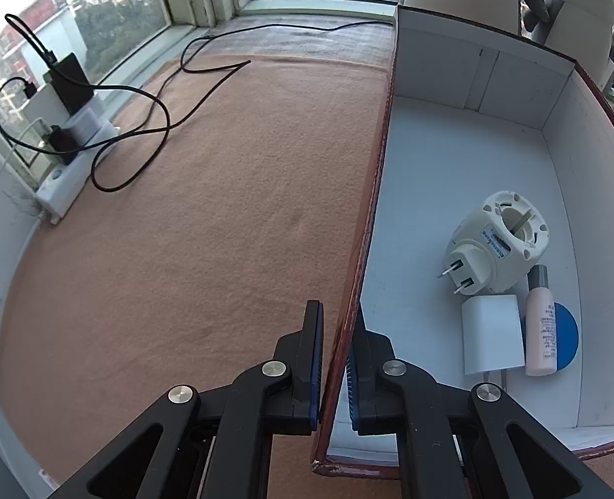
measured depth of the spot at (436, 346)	6.7 inches.
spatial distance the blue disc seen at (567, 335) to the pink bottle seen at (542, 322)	1.5 inches.
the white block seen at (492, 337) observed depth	5.8 inches.
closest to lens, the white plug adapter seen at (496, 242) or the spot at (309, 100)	The white plug adapter seen at (496, 242).
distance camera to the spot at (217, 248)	8.5 inches.
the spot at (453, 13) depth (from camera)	9.9 inches.
